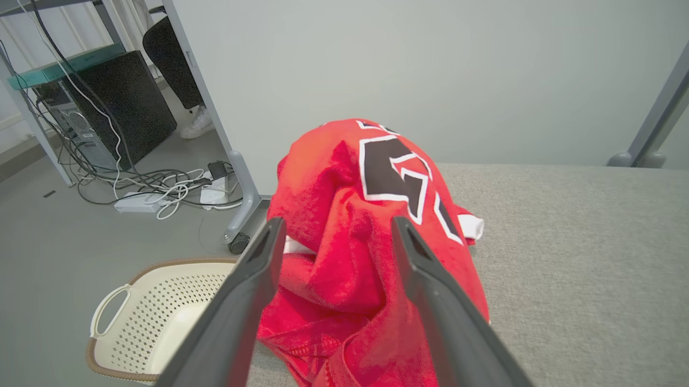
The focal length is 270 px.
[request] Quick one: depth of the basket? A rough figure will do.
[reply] 57 centimeters.
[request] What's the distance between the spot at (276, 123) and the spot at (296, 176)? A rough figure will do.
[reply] 59 centimeters.
